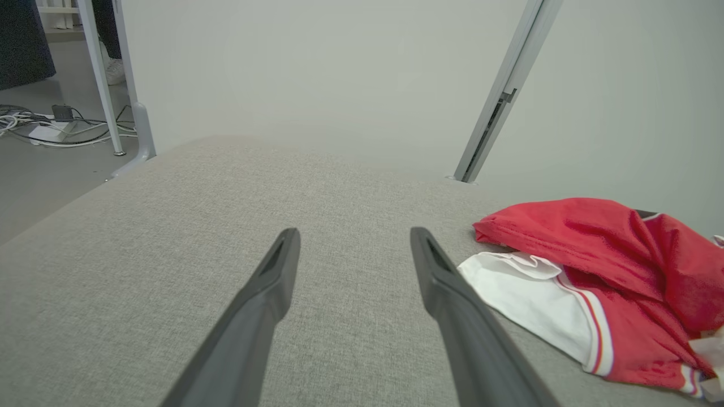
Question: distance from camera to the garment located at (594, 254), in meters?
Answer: 0.260

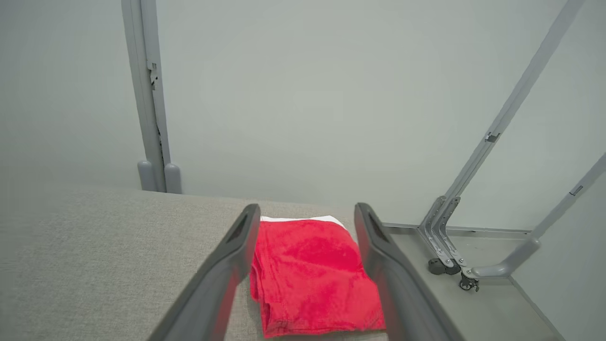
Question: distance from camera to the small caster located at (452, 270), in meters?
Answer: 0.845

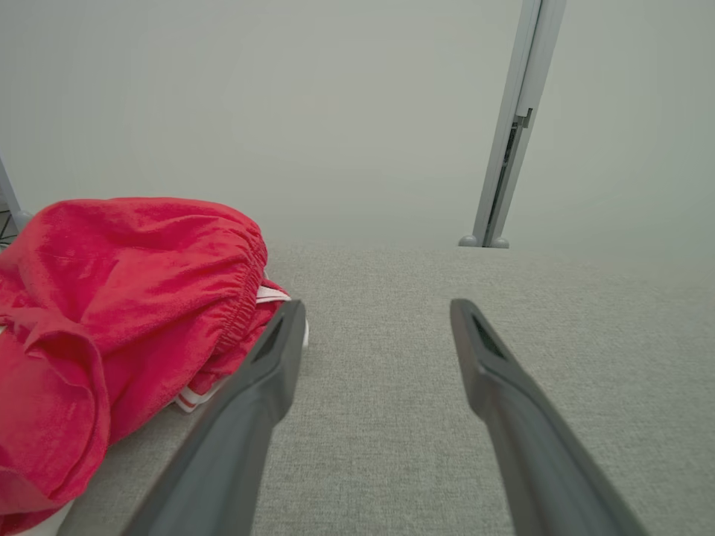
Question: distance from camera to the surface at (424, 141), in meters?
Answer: 0.701

